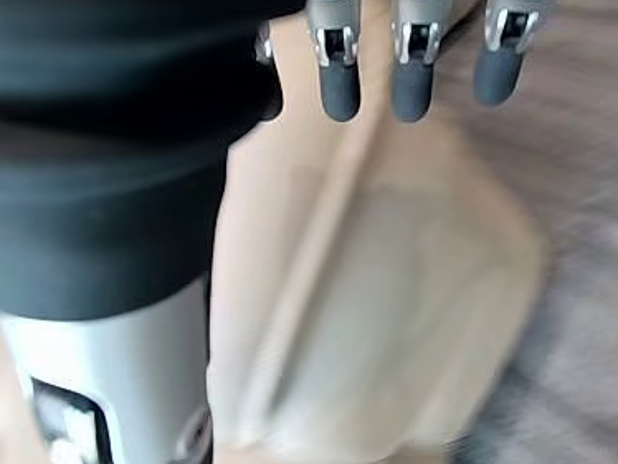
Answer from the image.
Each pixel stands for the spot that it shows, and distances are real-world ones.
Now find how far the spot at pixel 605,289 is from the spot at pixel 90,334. 64.5 centimeters
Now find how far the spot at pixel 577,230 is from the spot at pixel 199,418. 63.6 centimeters
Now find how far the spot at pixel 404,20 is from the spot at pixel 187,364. 11.8 centimeters
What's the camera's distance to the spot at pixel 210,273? 7.7 centimeters
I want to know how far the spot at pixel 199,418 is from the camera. 8.7 centimeters
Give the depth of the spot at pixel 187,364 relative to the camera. 7.9 centimeters
